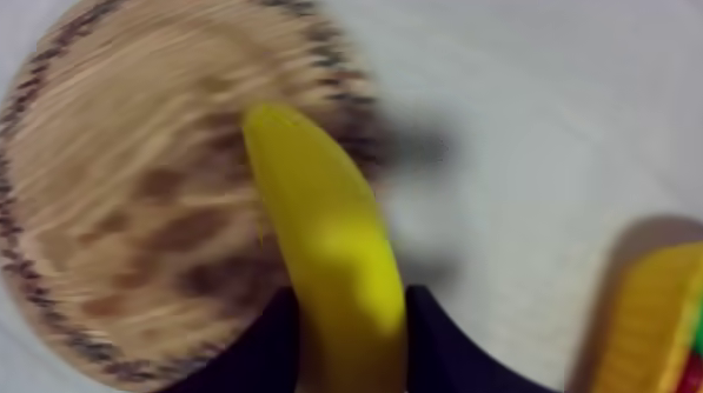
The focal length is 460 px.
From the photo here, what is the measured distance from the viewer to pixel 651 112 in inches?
12.30

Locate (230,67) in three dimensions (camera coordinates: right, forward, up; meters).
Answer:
(-0.082, 0.293, 0.087)

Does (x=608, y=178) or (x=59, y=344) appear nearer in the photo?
(x=59, y=344)

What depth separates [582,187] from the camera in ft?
0.996

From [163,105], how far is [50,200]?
111mm

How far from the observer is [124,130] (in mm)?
288

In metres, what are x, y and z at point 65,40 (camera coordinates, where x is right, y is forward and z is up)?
(-0.219, 0.285, 0.118)

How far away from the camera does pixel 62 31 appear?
0.935 ft

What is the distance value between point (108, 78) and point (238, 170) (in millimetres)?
123

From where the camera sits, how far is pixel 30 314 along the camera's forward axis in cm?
26.8

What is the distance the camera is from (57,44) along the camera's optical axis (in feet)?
0.933

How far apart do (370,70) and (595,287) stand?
0.226m

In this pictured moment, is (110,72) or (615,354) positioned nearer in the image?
(615,354)

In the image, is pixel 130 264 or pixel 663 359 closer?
pixel 663 359

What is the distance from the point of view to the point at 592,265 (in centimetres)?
29.9

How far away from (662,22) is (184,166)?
41.3cm

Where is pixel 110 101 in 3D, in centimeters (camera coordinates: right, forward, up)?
(-17.2, 28.8, 6.7)

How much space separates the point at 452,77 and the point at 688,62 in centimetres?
23.7

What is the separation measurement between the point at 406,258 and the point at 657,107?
0.247 m

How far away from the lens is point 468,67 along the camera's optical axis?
0.306 metres

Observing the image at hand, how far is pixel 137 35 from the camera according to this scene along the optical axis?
11.42 inches
